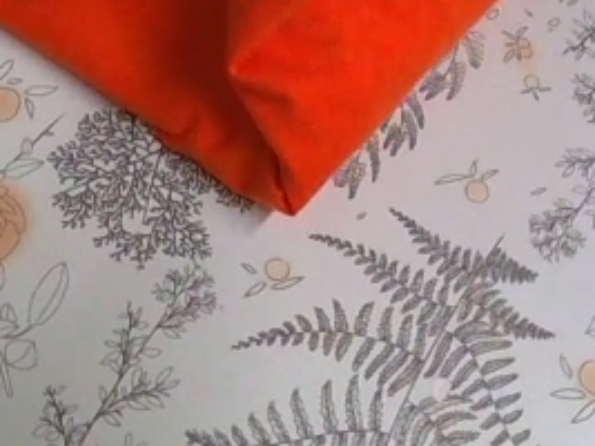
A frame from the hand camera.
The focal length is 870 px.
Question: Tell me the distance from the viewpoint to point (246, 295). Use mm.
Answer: Roughly 259 mm

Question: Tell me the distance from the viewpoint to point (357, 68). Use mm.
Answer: Roughly 255 mm

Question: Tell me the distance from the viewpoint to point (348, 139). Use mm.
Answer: Roughly 260 mm

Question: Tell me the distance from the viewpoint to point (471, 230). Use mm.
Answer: Roughly 283 mm

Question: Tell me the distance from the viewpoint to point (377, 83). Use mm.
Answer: Roughly 261 mm

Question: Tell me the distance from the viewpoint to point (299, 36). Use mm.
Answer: Roughly 244 mm

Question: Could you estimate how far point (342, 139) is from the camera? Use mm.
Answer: Roughly 258 mm

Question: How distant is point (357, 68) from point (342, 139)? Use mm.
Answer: Roughly 21 mm

